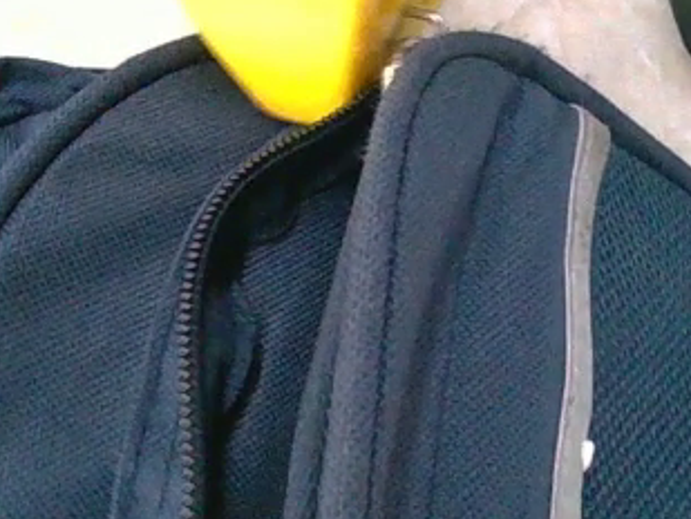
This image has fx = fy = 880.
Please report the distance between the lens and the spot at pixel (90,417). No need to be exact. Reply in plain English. The range from the camera to the spot at pixel (90,417) is 12 cm.
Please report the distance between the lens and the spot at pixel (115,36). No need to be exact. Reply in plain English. The range from the camera to the spot at pixel (115,36) is 32 cm.
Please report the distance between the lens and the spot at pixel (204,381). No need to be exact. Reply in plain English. The range from the camera to the spot at pixel (204,381) is 12 cm.
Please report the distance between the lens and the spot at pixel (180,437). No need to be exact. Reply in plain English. The range from the camera to the spot at pixel (180,437) is 12 cm.
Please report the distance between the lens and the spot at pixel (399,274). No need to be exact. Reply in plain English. The range from the camera to the spot at pixel (399,274) is 11 cm.
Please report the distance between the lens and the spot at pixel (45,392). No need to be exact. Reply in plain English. The range from the camera to the spot at pixel (45,392) is 12 cm.
